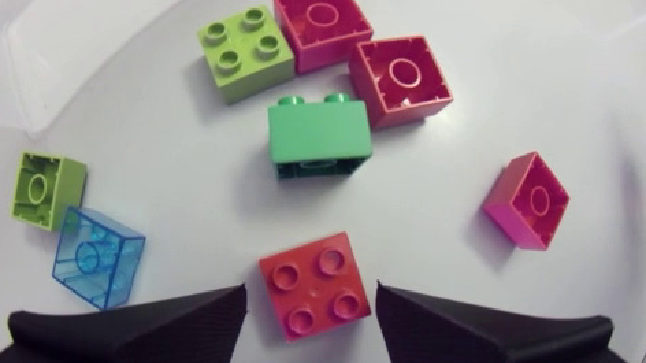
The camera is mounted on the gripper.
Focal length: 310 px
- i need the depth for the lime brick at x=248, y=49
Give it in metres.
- 0.107 m.
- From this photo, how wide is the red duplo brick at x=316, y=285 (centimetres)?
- 3.2 cm.
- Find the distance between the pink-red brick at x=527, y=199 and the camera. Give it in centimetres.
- 11.2 cm.
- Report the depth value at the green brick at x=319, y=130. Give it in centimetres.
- 9.4 cm.
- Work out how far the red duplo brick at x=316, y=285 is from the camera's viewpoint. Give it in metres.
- 0.103 m.
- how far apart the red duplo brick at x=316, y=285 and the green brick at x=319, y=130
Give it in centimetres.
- 5.1 cm.
